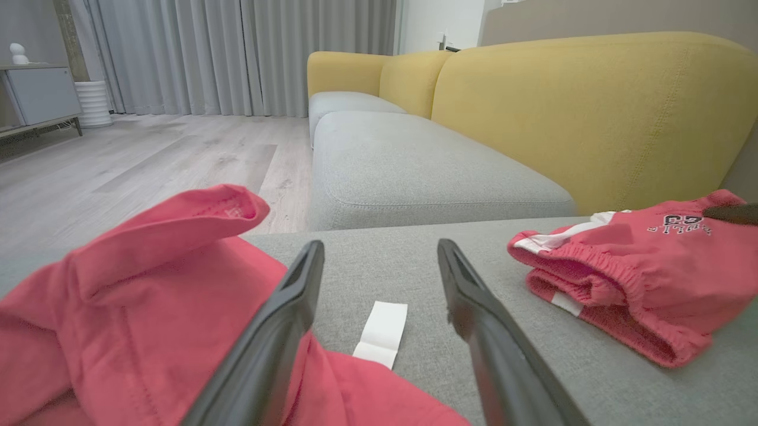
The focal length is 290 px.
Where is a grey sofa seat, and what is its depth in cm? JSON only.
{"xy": [592, 391], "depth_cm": 16.4}
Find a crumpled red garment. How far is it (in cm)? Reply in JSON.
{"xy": [136, 307], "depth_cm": 11.6}
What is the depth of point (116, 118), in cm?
264.4
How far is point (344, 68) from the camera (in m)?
2.457
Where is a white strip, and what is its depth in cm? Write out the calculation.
Pixel: (382, 333)
Edge pixels: (365, 325), (401, 337)
Span in the image = sqrt((401 - 365)^2 + (337 - 325)^2) = 38 px
True span ≈ 2.5 cm
Depth = focal length * true span / span in the image = 290 * 2.5 / 38 = 19.1 cm
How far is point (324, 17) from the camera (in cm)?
293.3
